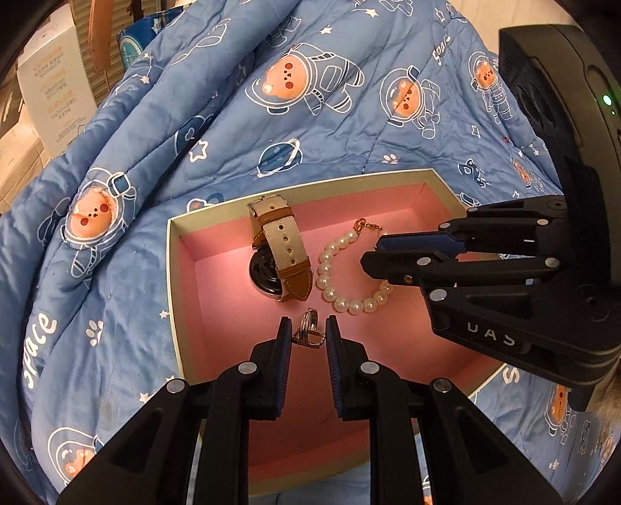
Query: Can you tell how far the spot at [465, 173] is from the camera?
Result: The depth is 0.251 m.
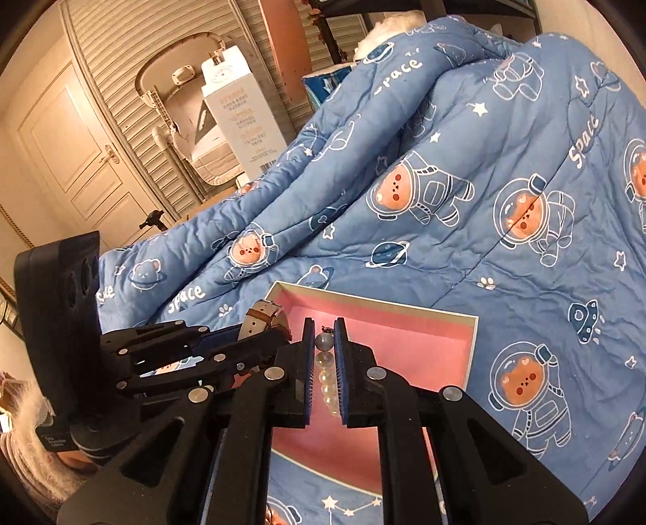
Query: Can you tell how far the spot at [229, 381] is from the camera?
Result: The depth is 0.114 m.
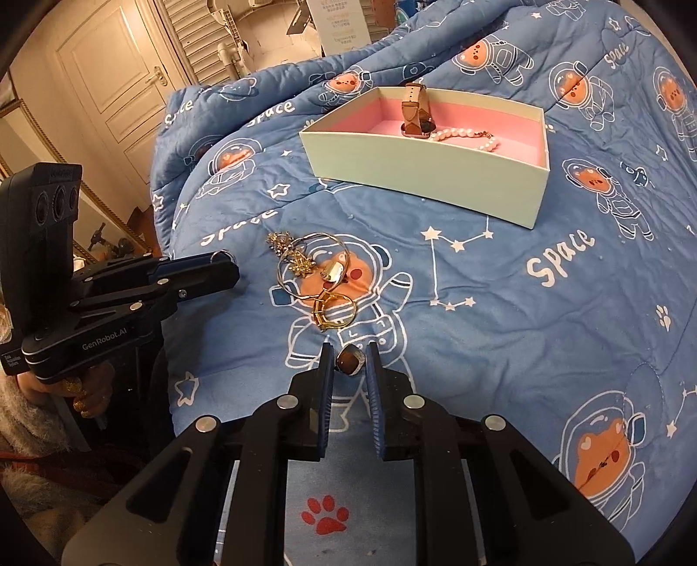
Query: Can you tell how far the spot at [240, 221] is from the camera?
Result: The depth is 0.223 m.
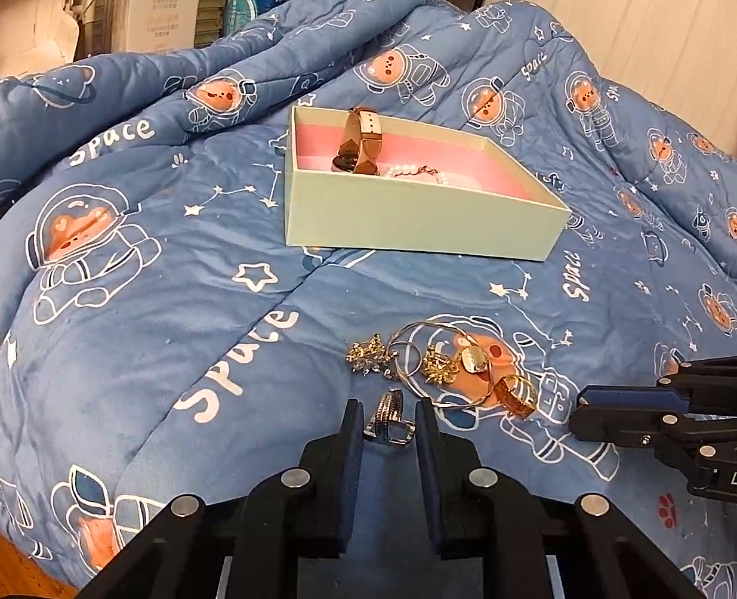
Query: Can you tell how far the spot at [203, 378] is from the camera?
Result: The depth is 0.132 m.
